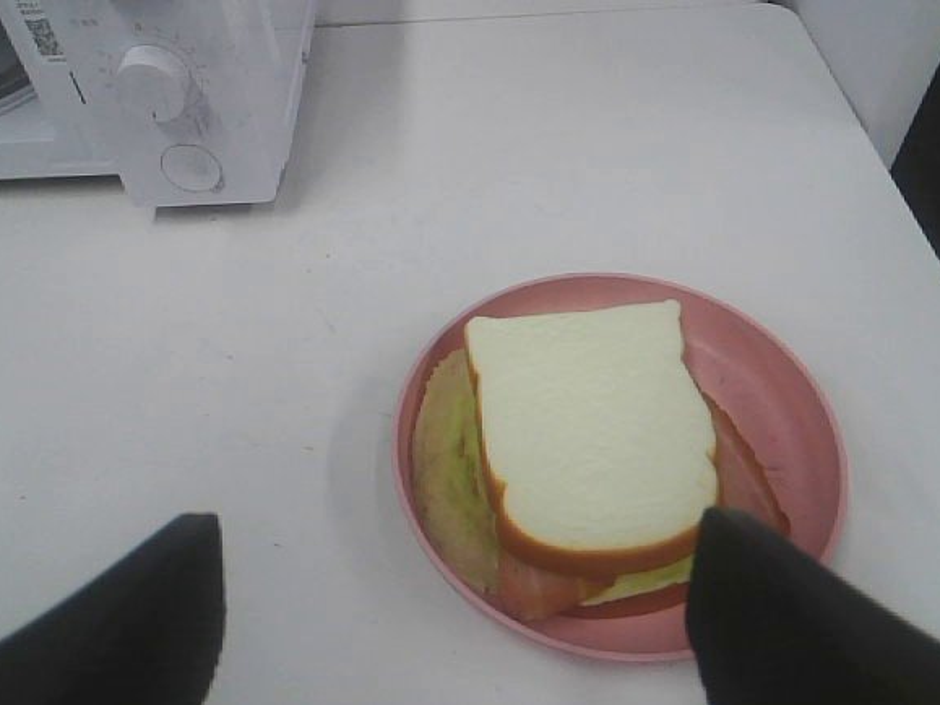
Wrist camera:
Operator: How far should the end effector advance along its axis to be level with the pink plate at (x=781, y=415)?
Robot: 26.8 cm ahead.
